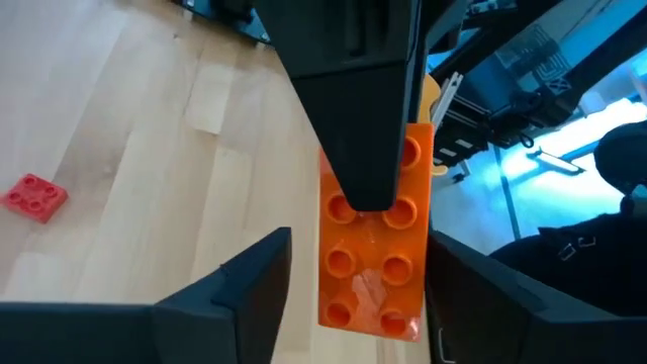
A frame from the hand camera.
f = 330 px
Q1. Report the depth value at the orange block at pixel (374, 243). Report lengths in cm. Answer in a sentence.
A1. Seen from the camera, the orange block at pixel (374, 243) lies at a depth of 9.5 cm.

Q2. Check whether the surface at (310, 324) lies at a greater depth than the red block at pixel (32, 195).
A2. Yes.

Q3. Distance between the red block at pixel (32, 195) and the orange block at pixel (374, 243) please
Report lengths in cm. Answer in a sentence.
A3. The Euclidean distance from the red block at pixel (32, 195) to the orange block at pixel (374, 243) measures 33.1 cm.

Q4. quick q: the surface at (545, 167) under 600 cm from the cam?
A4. Yes.

